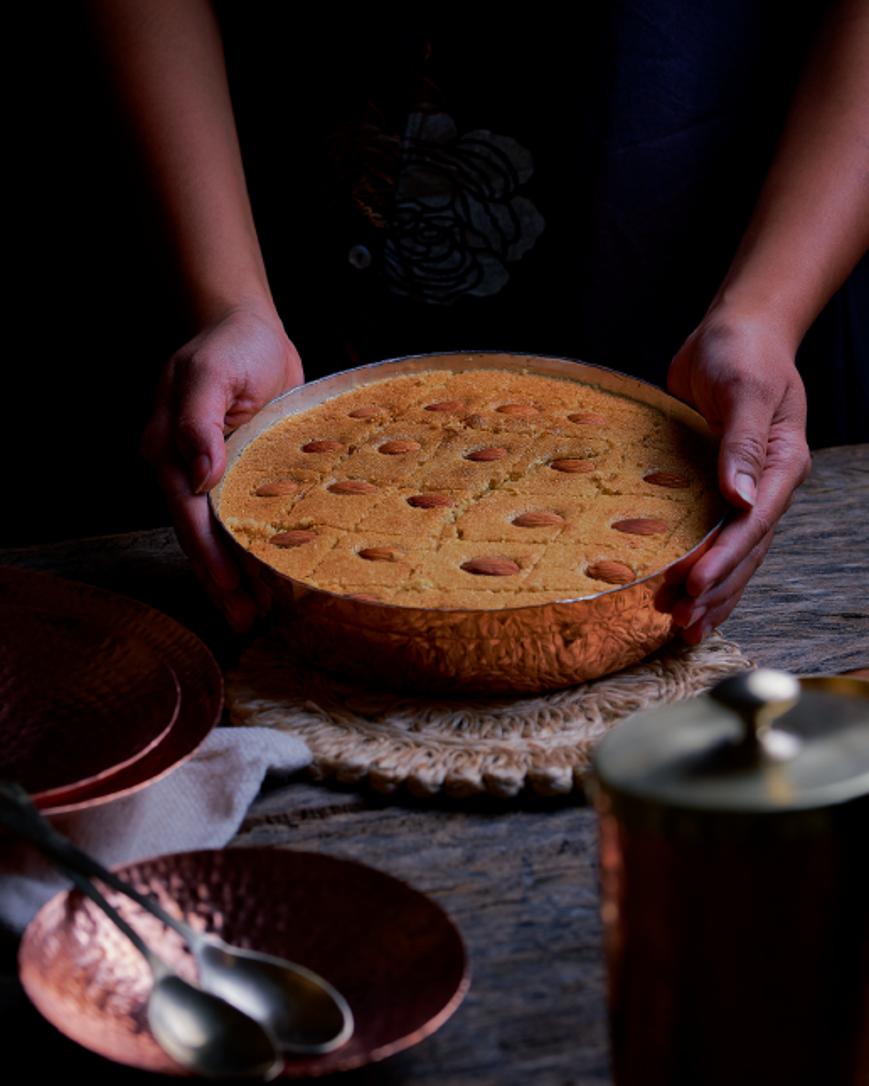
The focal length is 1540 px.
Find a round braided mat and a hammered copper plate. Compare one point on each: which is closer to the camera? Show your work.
Round braided mat: pixel (458, 728), depth ~ 70.2 cm
Hammered copper plate: pixel (261, 916), depth ~ 56.1 cm
Comparison: 56.1 < 70.2
Closer to the camera: hammered copper plate
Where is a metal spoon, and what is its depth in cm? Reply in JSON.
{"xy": [194, 1014], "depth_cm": 51.8}
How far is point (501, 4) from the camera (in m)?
0.960
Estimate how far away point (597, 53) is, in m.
0.993
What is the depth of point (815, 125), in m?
0.954
